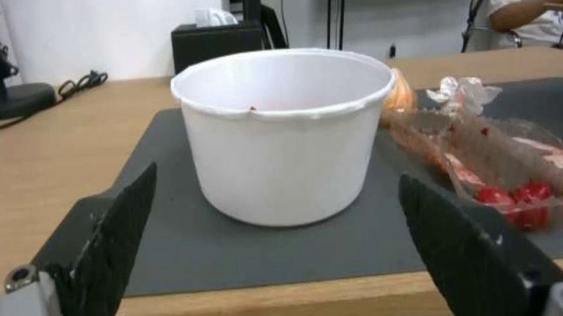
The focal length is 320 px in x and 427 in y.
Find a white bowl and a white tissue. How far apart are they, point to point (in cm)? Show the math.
White bowl: pixel (281, 121), depth ≈ 25.4 cm
White tissue: pixel (464, 95), depth ≈ 47.2 cm
Offset across the image ≈ 30.4 cm
Depth offset = 47.2 − 25.4 = 21.8 cm
Straight-line distance = √(offset across the image² + depth offset²) = √(30.4² + 21.8²) = 37.4 cm
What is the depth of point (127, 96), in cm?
71.3
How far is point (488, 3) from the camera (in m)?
1.819
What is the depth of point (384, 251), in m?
0.276
